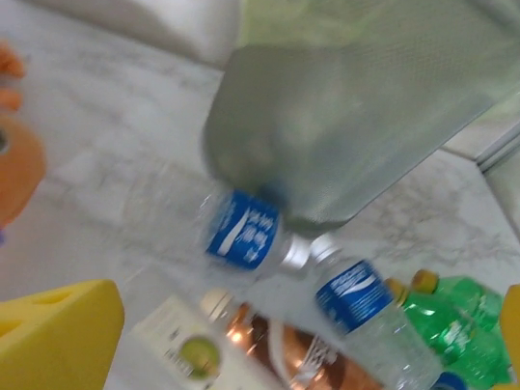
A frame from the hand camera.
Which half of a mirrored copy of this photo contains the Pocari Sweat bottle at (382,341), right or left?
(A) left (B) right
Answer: A
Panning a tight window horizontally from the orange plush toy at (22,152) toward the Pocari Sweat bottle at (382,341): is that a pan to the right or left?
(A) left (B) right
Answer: B
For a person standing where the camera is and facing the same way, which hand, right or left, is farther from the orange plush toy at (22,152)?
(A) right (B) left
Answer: A
